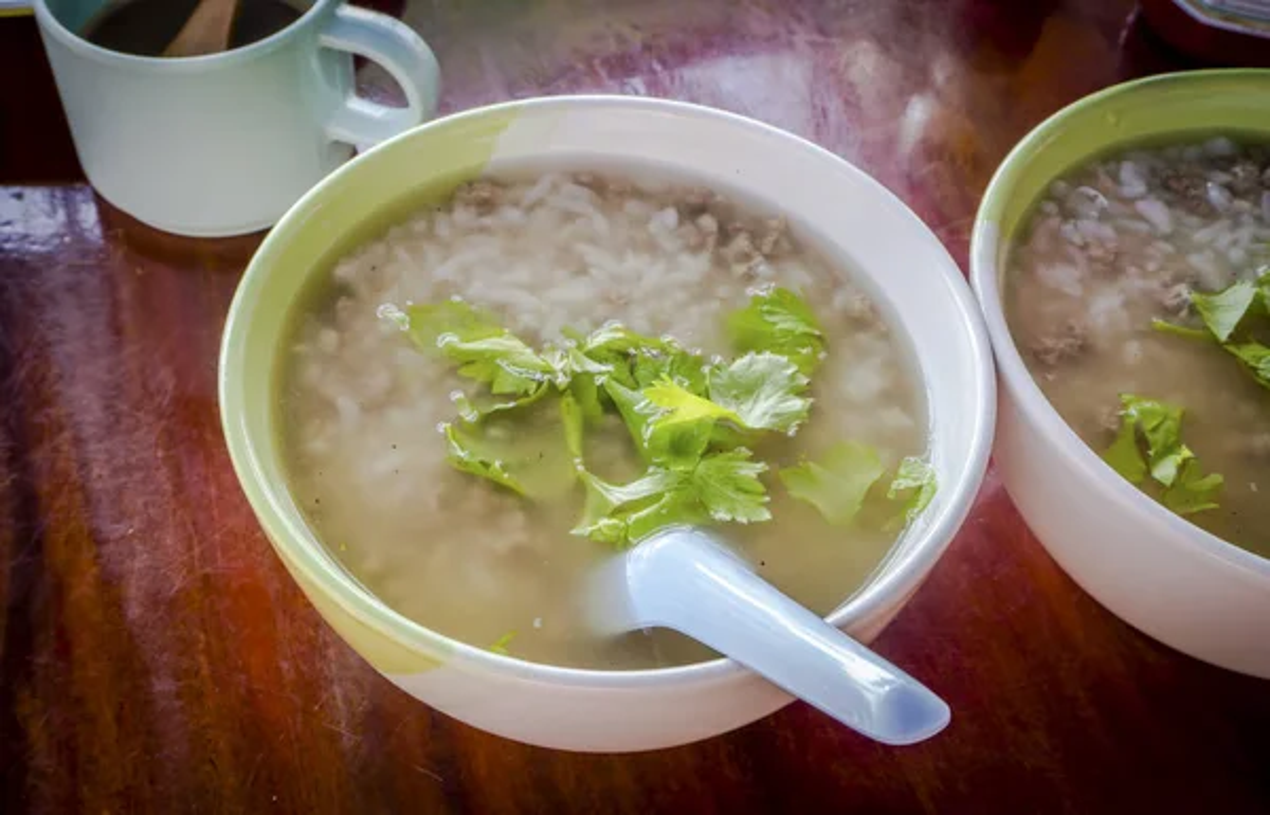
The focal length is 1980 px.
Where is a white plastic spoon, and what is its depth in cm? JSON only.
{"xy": [760, 634], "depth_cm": 37.0}
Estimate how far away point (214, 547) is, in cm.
44.8
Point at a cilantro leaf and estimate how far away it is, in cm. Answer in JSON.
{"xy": [674, 498], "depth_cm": 41.2}
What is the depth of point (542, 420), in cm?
43.3
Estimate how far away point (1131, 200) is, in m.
0.492
